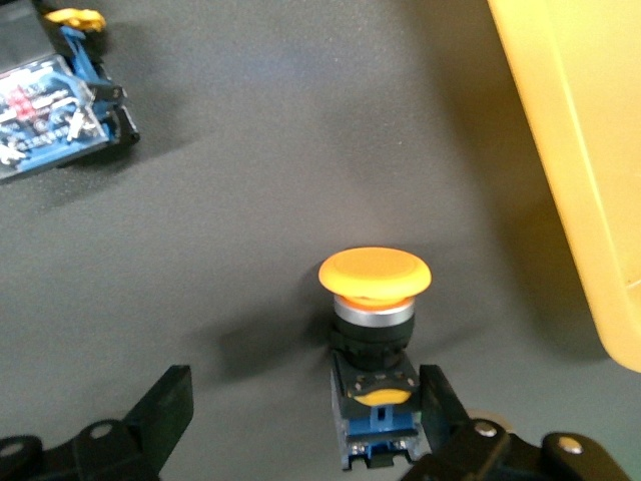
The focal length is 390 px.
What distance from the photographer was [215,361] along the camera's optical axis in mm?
162

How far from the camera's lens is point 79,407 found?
160mm

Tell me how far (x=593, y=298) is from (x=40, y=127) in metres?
0.19

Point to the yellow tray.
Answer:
[592,151]

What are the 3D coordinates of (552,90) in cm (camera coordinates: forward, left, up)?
(11.4, -6.8, 4.5)

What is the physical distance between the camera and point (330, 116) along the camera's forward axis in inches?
5.52

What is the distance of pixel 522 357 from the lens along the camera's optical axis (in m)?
0.18

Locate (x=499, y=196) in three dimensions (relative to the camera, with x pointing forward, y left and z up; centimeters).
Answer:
(15.6, -7.1, 1.8)

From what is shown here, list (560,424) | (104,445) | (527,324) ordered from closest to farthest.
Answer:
(104,445), (527,324), (560,424)

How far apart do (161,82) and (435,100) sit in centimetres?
9.7

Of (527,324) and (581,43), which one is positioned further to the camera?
(527,324)

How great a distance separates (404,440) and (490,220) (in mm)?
91

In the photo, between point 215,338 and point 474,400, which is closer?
point 215,338

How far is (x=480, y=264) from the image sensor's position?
164mm

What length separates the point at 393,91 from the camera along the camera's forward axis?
0.459 feet

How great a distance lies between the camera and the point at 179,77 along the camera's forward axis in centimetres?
13.0

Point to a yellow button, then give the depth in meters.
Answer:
(373, 332), 0.130 meters

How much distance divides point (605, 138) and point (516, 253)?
0.183 ft

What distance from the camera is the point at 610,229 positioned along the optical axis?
0.16 metres
